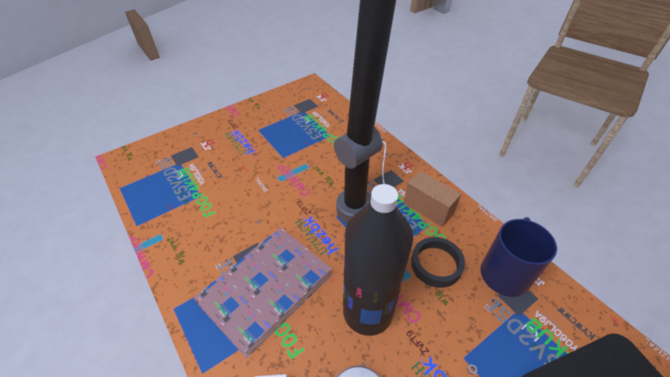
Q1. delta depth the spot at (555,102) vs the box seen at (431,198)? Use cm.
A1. 162.3cm

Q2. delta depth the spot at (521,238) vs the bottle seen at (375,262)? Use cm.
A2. 22.5cm

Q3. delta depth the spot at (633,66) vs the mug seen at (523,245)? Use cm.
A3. 109.6cm

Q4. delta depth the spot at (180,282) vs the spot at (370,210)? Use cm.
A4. 25.3cm

